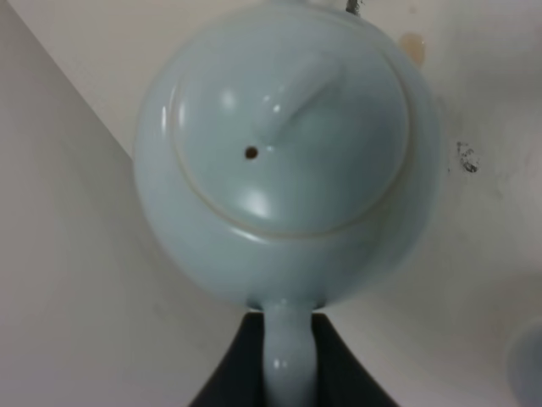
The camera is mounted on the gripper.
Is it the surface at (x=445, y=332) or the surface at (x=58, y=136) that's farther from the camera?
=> The surface at (x=58, y=136)
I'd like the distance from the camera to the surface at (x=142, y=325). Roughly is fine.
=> 37 cm
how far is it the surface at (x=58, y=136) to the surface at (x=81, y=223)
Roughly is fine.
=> 7 cm
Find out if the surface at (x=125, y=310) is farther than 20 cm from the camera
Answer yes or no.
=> Yes
